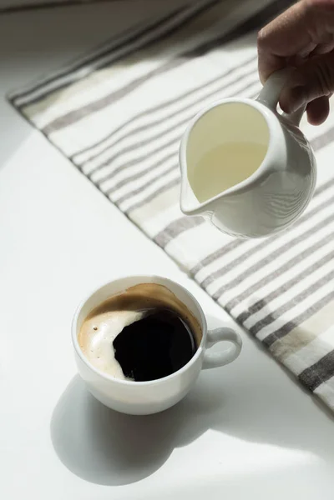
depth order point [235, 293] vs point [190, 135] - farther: Point [235, 293]
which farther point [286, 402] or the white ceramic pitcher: Point [286, 402]
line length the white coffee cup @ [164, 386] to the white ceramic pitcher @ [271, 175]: 0.15 m
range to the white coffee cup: 0.58 m
